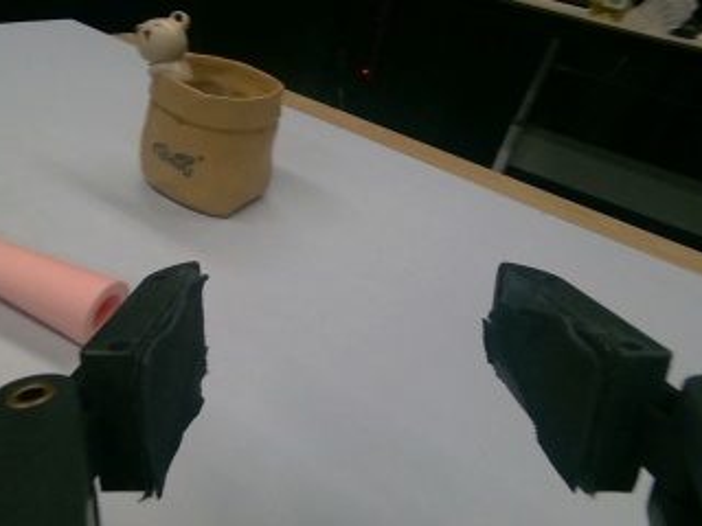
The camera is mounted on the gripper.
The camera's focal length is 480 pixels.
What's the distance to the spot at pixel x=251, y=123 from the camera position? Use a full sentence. The estimated depth of the spot at pixel x=251, y=123 from the camera is 26.6 cm.
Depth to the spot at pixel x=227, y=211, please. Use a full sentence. The z-distance from the camera to the spot at pixel x=227, y=211 is 29.3 cm.
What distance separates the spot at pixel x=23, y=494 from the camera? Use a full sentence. From the viewpoint of this photo, the spot at pixel x=23, y=494 is 4.6 cm away.
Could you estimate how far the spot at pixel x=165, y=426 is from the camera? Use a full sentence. Along the camera's viewing axis, the spot at pixel x=165, y=426 is 7.3 cm out.
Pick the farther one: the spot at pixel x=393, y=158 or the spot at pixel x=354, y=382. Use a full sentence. As for the spot at pixel x=393, y=158 and the spot at pixel x=354, y=382, the farther away is the spot at pixel x=393, y=158.
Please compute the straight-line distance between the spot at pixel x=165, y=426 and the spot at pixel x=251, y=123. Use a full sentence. Going straight from the spot at pixel x=165, y=426 to the spot at pixel x=251, y=123 covers 22.2 cm.
